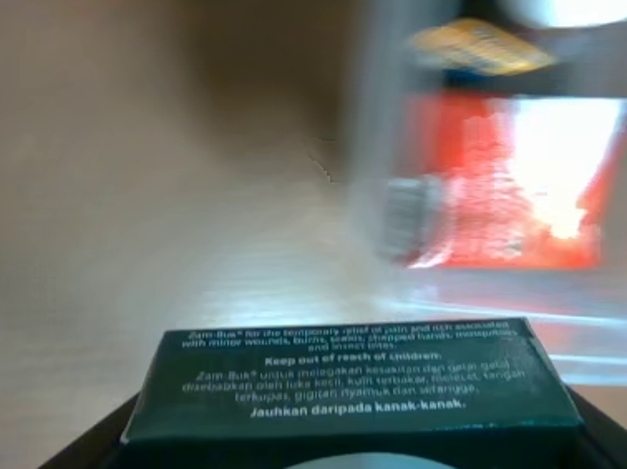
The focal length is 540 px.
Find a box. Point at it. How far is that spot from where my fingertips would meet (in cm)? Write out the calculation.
Where the fingertips would meet: at (333, 410), depth ≈ 9.5 cm
Box: at (319, 420), depth ≈ 6.6 cm
Forward = object depth - fingertip depth = 6.6 - 9.5 = -2.9 cm
Right of the fingertips ≈ -0.1 cm
Down from the fingertips ≈ -0.9 cm
Straight-line distance = √(forward² + right² + down²) = √((-2.9)² + (-0.1)² + (-0.9)²) = 3.0 cm
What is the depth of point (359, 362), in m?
0.074
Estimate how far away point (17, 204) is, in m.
0.209
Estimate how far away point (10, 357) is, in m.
0.220
